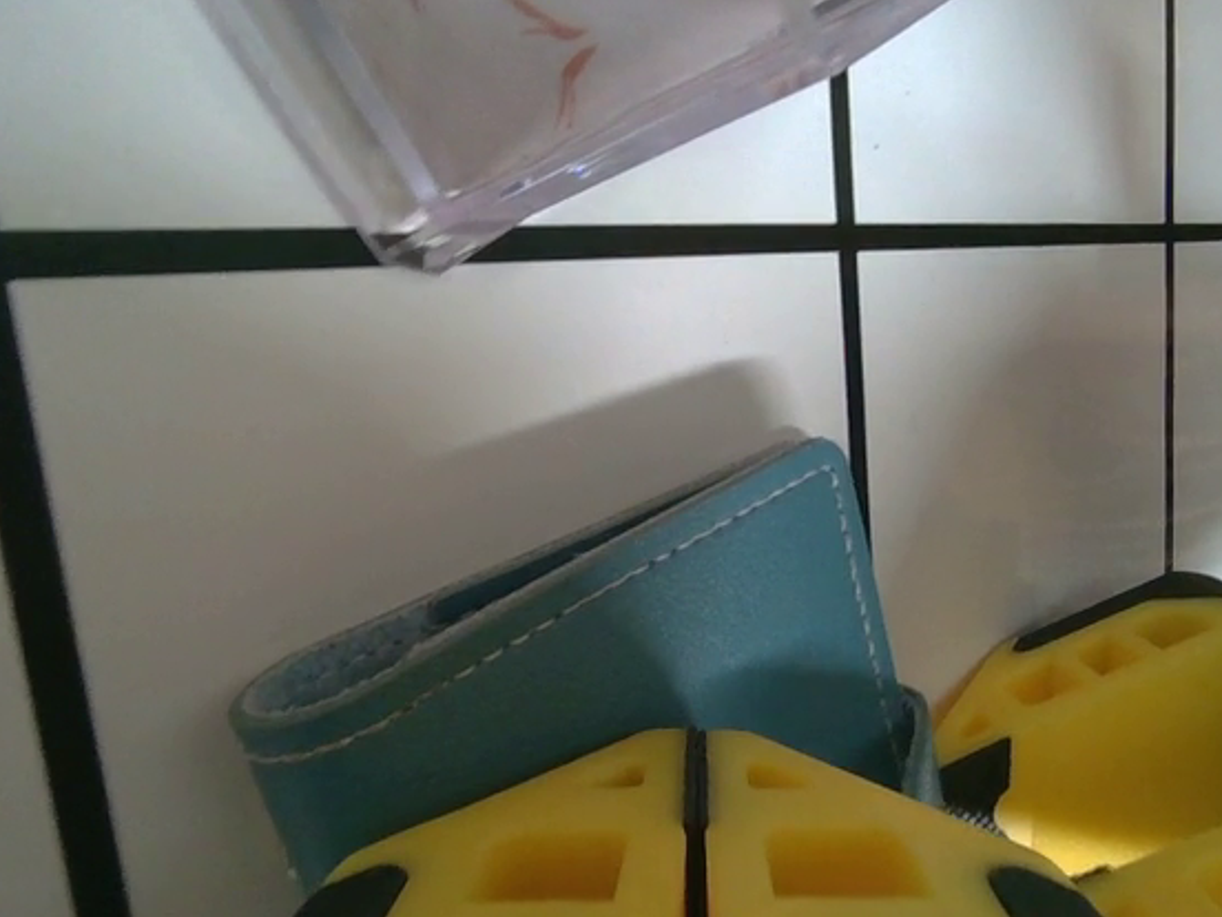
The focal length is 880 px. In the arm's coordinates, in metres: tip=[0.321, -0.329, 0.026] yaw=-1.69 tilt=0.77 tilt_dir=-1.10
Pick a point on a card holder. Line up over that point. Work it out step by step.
Card holder: pixel (647, 625)
Where the gripper would land: (605, 723)
Error right in the image: about -0.006 m (measured in the arm's xy plane; from this camera angle, the point appears right of the landing spot)
Error up in the image: about 0.017 m
Image right, in the arm's axes = (cos(yaw), sin(yaw)) = (cos(-1.69), sin(-1.69)) = (-0.119, -0.993)
Image up, in the arm's axes = (-sin(yaw), cos(yaw)) = (0.993, -0.119)
Move = error right * image right + error up * image up = -0.006 * (-0.119, -0.993) + 0.017 * (0.993, -0.119) = (0.018, 0.004) m
New position = tip + move = (0.321, -0.329) + (0.018, 0.004) = (0.339, -0.325) m
Length of the move = sqrt(0.018^2 + 0.004^2) = 0.018 m
Lined up before the move (within 0.02 m)? 0.018 < 0.02, so yes
